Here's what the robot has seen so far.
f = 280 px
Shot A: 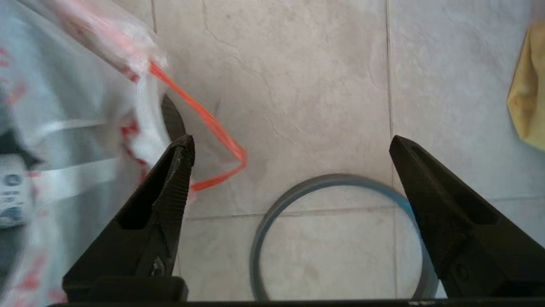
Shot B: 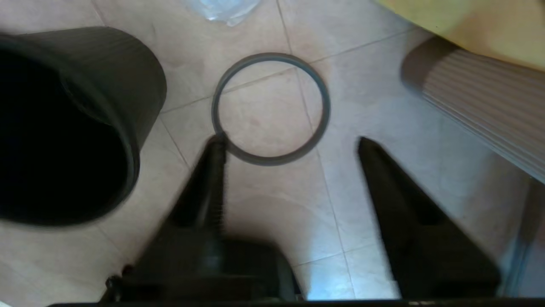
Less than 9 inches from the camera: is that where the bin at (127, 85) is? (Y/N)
N
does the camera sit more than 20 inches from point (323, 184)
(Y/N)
Y
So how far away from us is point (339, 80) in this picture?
23.0 inches
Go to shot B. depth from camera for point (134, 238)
30.1 inches
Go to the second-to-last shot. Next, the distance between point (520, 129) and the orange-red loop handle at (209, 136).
15.9 inches
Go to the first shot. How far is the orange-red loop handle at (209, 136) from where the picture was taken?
14.7 inches
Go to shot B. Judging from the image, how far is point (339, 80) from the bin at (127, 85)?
16.0 inches
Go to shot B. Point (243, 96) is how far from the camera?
23.1 inches
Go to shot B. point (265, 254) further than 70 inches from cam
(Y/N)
N
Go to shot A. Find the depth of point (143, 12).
14.3 inches
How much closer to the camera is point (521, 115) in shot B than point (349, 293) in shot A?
2.6 inches
